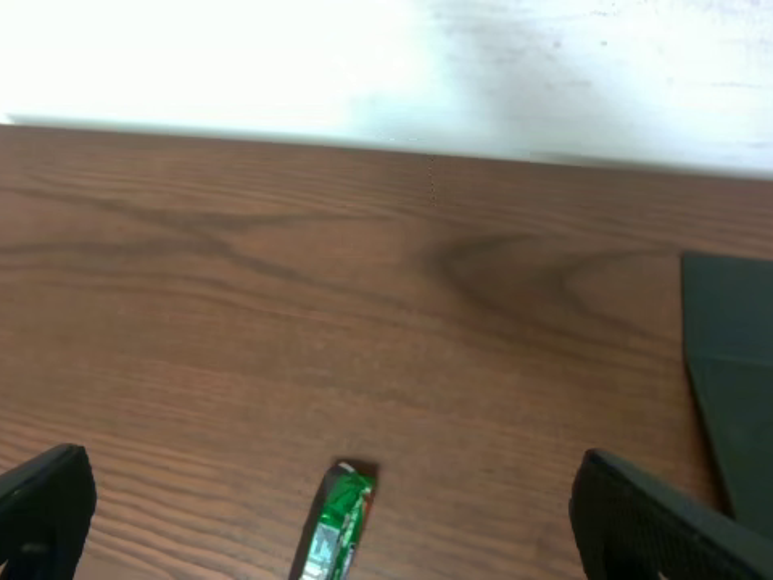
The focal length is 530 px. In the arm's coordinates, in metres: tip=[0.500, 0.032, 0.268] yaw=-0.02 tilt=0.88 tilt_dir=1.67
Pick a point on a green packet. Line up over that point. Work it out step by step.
Green packet: at (335, 521)
Where the gripper would land: (382, 507)
Offset right in the picture ≈ -0.028 m
Offset up in the picture ≈ -0.009 m
Picture right, in the arm's axes = (cos(yaw), sin(yaw)) = (cos(-0.02), sin(-0.02)) = (1.000, -0.020)
Picture up, in the arm's axes = (-sin(yaw), cos(yaw)) = (0.020, 1.000)
Move = offset right · picture right + offset up · picture up = -0.028 · (1.000, -0.020) + (-0.009) · (0.020, 1.000) = (-0.028, -0.008) m
New position = tip + move = (0.500, 0.032) + (-0.028, -0.008) = (0.472, 0.024) m
Distance to move = √((-0.028)² + (-0.008)²) = 0.029 m
Lined up before moving (within 0.02 m)? 0.029 ≥ 0.02, so no
